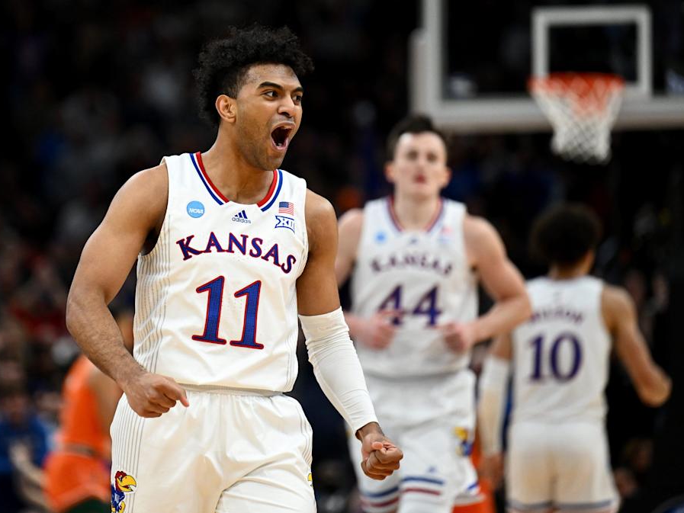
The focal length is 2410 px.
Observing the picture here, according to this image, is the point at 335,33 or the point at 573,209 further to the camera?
the point at 335,33

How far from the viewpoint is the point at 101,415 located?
51.9 feet

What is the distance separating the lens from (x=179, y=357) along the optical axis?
869 cm

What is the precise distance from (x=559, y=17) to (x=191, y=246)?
10.7m

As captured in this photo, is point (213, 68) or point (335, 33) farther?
point (335, 33)

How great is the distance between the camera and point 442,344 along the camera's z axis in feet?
45.7

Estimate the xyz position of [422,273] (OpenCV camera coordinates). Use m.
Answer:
(0.47, 0.10, 14.13)

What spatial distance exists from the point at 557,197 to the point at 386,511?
1118 cm

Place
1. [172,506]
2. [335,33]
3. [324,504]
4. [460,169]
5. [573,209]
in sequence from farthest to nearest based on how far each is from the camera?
1. [335,33]
2. [460,169]
3. [324,504]
4. [573,209]
5. [172,506]

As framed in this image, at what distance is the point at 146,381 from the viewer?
25.6 ft

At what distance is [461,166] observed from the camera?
27224 millimetres

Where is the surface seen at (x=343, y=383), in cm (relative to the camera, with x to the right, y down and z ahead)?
(1, 50, 943)

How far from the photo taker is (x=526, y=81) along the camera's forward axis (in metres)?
19.9

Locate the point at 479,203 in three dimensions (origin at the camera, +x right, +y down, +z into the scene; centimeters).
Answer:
(144, -56, 2519)

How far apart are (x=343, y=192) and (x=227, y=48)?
18125mm

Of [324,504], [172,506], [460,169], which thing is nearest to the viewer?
[172,506]

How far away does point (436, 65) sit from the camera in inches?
751

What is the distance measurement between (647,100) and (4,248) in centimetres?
1195

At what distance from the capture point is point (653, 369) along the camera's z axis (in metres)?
15.8

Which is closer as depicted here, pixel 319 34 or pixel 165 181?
pixel 165 181

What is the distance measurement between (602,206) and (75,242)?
7.44 m

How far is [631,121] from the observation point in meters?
18.3

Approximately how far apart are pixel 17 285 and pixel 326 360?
62.0ft
